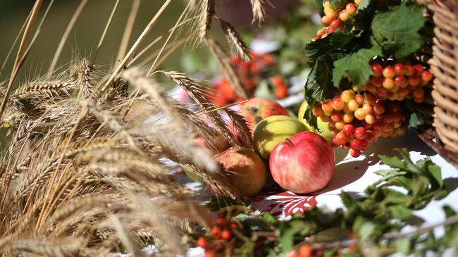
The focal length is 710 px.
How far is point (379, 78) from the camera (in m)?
0.69
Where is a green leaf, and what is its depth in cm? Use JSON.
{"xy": [318, 85], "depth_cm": 73.4}
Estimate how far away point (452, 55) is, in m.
0.62
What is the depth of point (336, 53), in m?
0.72
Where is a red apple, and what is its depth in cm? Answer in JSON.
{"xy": [302, 163], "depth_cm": 74.4}
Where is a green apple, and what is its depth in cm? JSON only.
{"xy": [274, 133], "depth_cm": 82.3}
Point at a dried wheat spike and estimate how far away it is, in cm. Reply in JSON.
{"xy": [202, 103], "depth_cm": 75.0}
